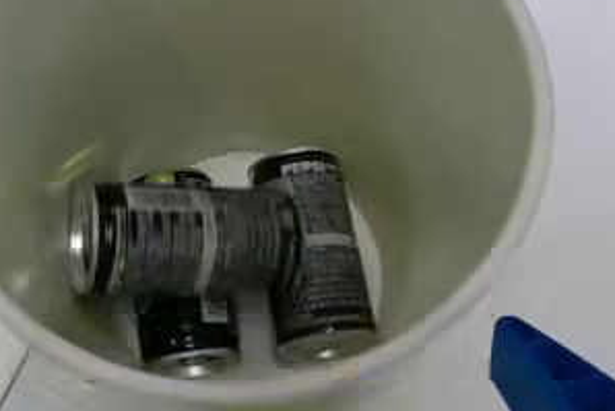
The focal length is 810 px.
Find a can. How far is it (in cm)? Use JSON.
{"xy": [106, 236], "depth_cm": 35.3}
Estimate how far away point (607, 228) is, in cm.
46.0
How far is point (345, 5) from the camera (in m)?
0.357
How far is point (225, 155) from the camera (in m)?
0.491
